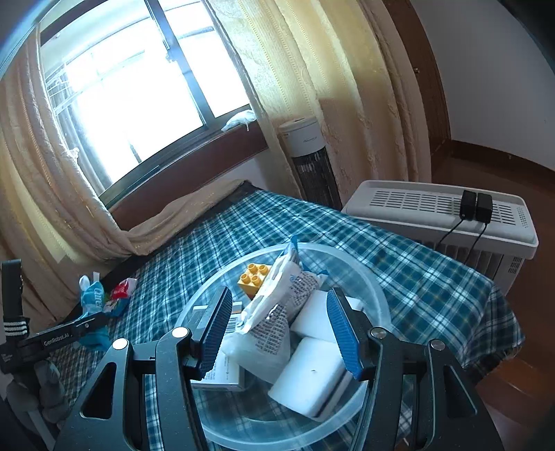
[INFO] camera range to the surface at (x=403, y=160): 87.7 centimeters.
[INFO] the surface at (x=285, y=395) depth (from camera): 12.0 centimeters.
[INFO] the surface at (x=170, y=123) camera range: 63.1 centimeters.
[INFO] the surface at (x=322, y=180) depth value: 65.4 centimeters.
